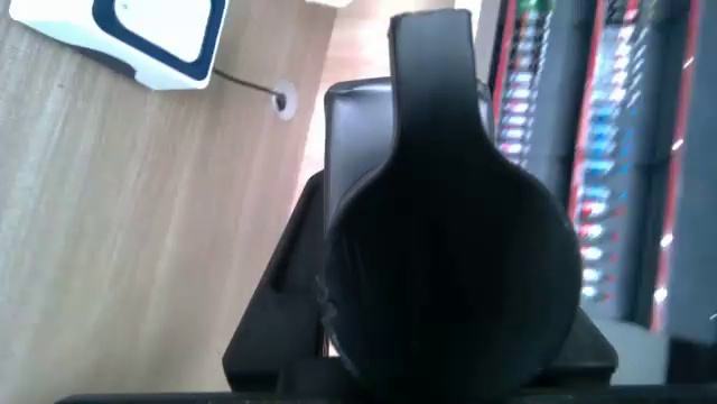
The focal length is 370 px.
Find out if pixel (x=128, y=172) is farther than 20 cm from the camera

Yes.

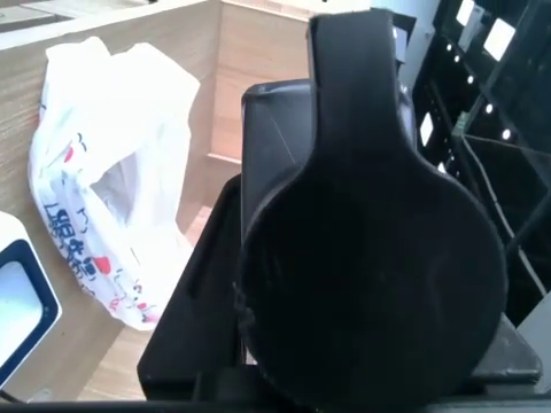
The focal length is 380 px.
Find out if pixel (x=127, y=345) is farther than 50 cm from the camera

Yes.

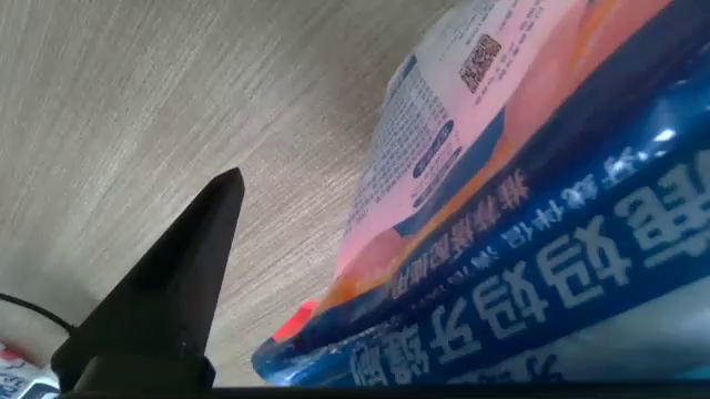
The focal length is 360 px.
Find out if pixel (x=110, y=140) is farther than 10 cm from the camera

Yes.

